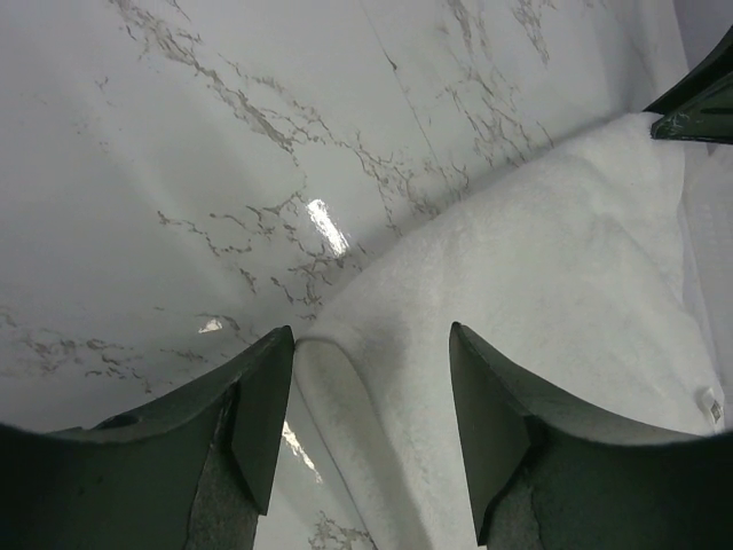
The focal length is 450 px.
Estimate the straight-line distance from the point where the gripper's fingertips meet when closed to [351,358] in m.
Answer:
0.010

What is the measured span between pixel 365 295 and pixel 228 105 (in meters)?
0.081

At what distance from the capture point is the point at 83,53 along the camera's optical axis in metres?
0.126

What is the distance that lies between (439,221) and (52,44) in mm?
143

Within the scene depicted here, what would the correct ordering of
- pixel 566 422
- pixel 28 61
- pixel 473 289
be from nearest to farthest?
pixel 566 422
pixel 28 61
pixel 473 289

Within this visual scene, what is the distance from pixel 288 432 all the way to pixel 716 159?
0.636 meters

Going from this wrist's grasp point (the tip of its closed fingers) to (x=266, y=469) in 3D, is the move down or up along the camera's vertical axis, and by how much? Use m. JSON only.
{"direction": "down", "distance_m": 0.030}

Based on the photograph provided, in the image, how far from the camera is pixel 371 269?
0.169 meters

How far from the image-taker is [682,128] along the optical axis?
36.0 centimetres

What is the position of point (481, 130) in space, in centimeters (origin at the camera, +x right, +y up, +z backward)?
(6.1, 8.3, -25.2)

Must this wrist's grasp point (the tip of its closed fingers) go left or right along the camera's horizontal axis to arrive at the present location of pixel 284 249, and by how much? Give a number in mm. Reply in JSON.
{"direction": "left", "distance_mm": 31}

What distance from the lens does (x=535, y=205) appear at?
0.760ft

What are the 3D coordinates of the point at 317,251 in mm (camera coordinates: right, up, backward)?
(-21, 10, -175)

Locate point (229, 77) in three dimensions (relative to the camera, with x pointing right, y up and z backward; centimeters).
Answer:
(-5.0, 6.9, -15.5)

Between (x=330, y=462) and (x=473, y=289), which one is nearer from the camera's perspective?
(x=330, y=462)

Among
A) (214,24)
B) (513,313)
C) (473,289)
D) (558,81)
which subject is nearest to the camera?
(214,24)

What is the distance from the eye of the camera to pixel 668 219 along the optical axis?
1.352 feet

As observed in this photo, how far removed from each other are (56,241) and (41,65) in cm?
4.7

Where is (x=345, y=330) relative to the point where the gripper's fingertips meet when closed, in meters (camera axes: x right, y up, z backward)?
(-0.008, 0.000, -0.002)

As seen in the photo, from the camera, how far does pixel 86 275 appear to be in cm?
12.3

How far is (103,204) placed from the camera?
127mm

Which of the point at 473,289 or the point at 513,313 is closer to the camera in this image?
the point at 473,289

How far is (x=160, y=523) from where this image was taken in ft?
0.204

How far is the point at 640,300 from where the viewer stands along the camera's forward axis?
0.346 meters

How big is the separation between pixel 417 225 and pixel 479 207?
0.030 metres

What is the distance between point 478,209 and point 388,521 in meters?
0.141

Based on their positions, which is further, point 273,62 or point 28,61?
point 273,62
